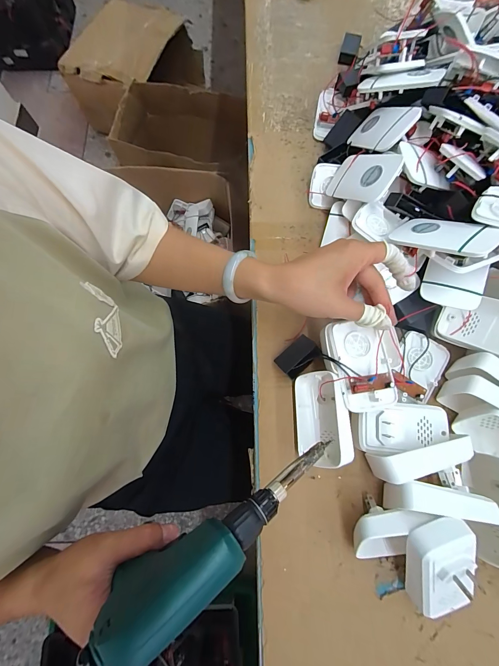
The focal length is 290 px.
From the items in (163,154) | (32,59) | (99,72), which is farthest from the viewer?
(32,59)

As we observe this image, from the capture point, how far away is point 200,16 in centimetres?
162.3

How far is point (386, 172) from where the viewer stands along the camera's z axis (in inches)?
13.06

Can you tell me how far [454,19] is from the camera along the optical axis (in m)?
0.367

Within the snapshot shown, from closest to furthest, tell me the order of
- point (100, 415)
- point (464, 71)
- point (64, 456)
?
point (64, 456) → point (100, 415) → point (464, 71)

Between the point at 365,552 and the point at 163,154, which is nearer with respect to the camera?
the point at 365,552

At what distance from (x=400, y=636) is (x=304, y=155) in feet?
1.943

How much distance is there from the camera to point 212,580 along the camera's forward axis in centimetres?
16.6

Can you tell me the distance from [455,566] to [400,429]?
116 mm

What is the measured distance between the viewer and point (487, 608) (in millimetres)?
295

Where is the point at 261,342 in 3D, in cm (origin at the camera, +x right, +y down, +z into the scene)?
(1.6, 1.2, 37.2)

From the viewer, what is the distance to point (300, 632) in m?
0.291

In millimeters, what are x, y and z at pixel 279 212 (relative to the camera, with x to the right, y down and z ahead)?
(42, -171, 419)

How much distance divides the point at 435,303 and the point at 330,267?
0.478 ft

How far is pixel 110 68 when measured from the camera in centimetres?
110.6

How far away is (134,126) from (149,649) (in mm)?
1420

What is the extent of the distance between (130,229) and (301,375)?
0.246 metres

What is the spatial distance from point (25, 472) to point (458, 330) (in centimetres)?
44.6

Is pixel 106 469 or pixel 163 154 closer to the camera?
pixel 106 469

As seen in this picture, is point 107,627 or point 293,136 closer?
point 107,627

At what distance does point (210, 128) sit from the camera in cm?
111.4

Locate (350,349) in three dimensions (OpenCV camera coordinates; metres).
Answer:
(0.109, 0.018, 0.317)

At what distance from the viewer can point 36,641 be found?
2.963 feet
